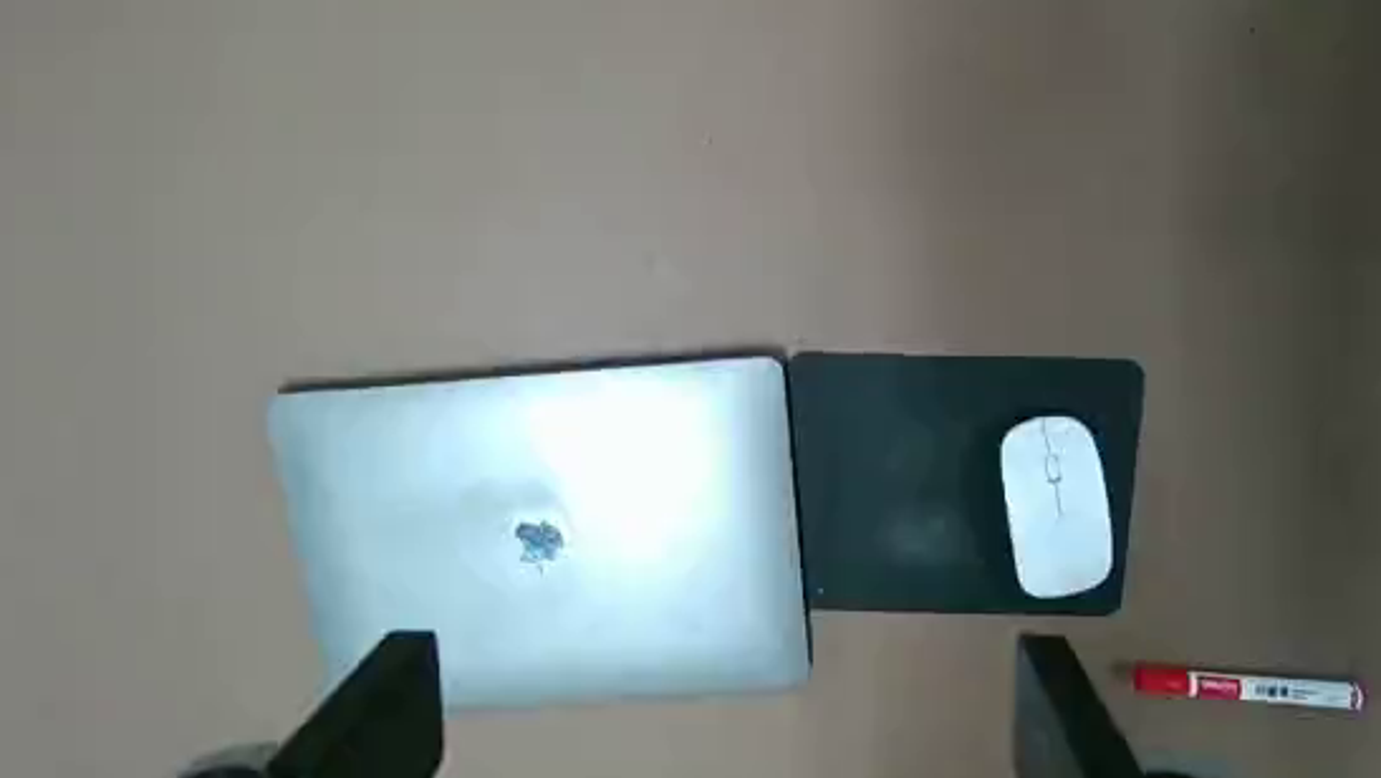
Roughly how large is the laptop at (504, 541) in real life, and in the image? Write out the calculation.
Actual span: about 30.6 cm
Edges: (300, 556), (797, 520)
Span in pixels = sqrt((797 - 300)^2 + (556 - 520)^2) = 498 px
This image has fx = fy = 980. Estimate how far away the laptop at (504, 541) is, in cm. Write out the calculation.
Depth = focal length * actual span / span in pixels = 980 * 30.6 / 498 = 60.2 cm
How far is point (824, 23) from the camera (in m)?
0.534
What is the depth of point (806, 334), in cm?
57.1
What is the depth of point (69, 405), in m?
0.586
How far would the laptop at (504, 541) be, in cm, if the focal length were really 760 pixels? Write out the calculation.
Depth = focal length * actual span / span in pixels = 760 * 30.6 / 498 = 46.7 cm
